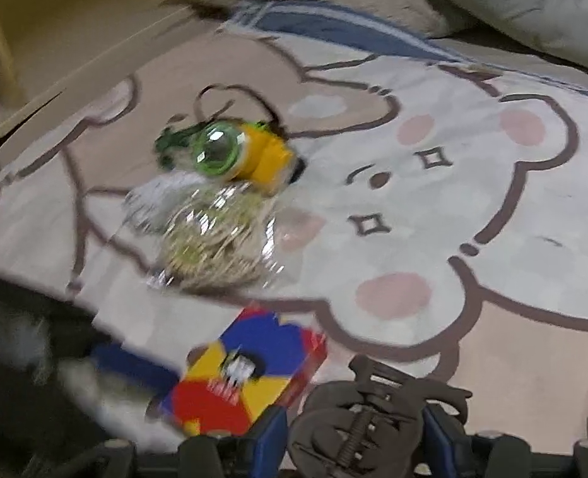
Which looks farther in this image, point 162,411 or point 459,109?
point 459,109

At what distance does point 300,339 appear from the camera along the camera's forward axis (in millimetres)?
268

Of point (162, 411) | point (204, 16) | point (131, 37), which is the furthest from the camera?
point (204, 16)

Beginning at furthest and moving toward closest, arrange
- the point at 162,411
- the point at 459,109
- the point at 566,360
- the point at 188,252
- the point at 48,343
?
the point at 459,109, the point at 188,252, the point at 162,411, the point at 566,360, the point at 48,343

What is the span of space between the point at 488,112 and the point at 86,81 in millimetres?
583

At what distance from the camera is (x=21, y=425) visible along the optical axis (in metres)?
0.127

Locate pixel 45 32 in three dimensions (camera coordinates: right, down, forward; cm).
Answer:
(-52.4, -43.8, 81.1)

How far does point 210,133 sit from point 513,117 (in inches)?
10.96

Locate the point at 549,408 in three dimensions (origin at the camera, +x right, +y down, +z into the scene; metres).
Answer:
(0.141, 0.092, 0.220)

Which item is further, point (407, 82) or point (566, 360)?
point (407, 82)

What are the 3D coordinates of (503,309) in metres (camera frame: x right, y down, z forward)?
(0.133, 0.043, 0.276)

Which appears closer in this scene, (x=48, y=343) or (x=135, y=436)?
(x=48, y=343)

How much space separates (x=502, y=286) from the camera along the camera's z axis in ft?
0.950

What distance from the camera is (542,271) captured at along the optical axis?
292 mm

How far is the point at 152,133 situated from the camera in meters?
0.494

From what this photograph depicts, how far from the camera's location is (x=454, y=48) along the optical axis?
24.48 inches

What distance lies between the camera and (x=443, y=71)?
48.6 cm

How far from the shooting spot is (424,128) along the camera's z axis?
435 millimetres

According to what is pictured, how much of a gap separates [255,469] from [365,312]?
0.209m

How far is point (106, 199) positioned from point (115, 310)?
134mm

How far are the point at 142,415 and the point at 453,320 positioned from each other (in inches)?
8.02

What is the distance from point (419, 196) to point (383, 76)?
0.205m

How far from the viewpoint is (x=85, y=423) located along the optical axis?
0.493 feet
